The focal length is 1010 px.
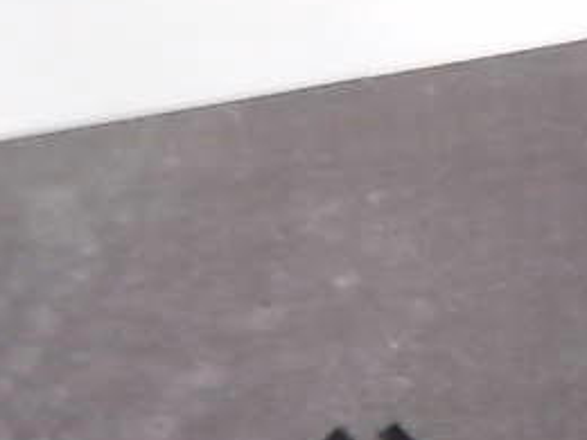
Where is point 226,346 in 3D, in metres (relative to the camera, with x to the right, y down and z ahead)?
(-0.031, 0.059, 0.477)

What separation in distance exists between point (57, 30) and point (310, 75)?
180 mm

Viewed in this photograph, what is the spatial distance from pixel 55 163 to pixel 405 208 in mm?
278

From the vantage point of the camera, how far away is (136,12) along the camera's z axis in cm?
71.9

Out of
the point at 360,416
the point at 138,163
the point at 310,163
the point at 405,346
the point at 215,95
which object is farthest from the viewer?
the point at 215,95

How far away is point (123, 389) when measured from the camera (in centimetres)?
46.4

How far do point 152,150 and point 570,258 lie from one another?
12.99 inches

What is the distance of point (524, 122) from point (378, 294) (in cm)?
19.7

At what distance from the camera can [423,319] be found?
0.462m

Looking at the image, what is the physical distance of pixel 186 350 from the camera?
480mm

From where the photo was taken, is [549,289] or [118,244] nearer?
[549,289]

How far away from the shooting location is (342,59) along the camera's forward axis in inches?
28.77

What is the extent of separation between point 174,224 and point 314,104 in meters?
0.171

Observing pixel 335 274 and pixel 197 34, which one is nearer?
pixel 335 274

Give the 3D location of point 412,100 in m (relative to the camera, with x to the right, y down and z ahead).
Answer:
(0.081, -0.082, 0.695)

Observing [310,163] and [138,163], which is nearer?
[310,163]

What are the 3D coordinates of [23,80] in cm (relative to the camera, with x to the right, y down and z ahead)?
(-19.3, -10.1, 74.8)

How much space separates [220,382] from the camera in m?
0.452

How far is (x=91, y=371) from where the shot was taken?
1.578ft

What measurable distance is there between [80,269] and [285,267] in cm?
12.2

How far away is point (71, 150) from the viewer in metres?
0.734

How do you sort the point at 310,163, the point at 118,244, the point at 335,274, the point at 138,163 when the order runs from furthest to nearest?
the point at 138,163
the point at 310,163
the point at 118,244
the point at 335,274

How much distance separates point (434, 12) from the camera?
0.711 metres
